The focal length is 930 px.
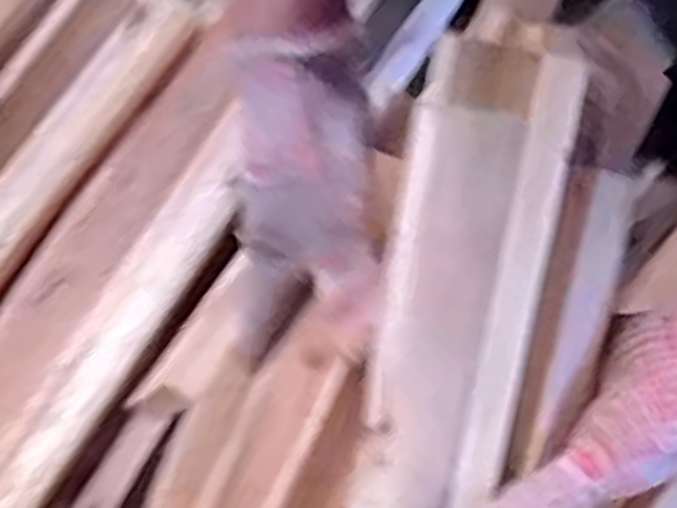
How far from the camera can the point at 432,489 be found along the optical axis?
0.397 m

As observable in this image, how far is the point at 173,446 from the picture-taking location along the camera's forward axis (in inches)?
23.74

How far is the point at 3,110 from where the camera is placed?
64.0cm

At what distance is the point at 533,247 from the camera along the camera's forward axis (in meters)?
0.373

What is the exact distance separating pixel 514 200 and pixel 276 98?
11.3cm

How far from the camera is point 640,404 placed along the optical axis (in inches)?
16.13

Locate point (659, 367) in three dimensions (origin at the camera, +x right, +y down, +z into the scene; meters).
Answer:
(0.146, 0.052, 0.416)

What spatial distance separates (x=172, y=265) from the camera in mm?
624

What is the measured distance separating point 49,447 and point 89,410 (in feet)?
0.111

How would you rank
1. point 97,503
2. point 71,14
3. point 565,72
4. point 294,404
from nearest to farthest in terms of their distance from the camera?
point 565,72 → point 294,404 → point 97,503 → point 71,14

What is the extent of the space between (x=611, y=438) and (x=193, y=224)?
32.8 centimetres

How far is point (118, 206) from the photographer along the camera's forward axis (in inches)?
25.05

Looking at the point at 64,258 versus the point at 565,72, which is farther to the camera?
the point at 64,258

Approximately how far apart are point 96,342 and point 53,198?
109 mm

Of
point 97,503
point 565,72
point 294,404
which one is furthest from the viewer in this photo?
point 97,503

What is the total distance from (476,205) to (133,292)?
1.021 feet

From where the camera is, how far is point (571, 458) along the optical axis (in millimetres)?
406

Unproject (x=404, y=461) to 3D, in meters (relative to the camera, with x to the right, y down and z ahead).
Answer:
(0.028, 0.088, 0.386)

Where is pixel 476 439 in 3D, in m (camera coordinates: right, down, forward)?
(0.059, 0.079, 0.389)

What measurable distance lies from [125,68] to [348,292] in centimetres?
32.9

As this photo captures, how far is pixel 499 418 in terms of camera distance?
385mm

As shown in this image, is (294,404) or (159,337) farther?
(159,337)

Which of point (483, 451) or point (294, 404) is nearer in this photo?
point (483, 451)
